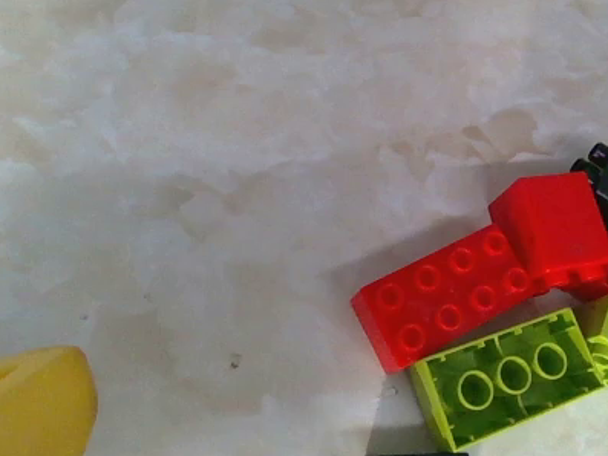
If you swept your eyes up from the bottom edge of the picture, which of the long red brick seen at (x=444, y=296) or the lime brick seen at (x=506, y=375) would you come to first?
[A] the lime brick
[B] the long red brick

[A] the lime brick

The lime brick seen at (x=506, y=375) sits toward which compass direction, west or east, if this photo was taken with the camera level and looking south?
[A] west
[B] east

[A] west

A horizontal line sweeps down the photo from the top edge. Which of the long red brick seen at (x=444, y=296) or the lime brick seen at (x=506, y=375) does it touch first?
[A] the long red brick
[B] the lime brick

[A] the long red brick

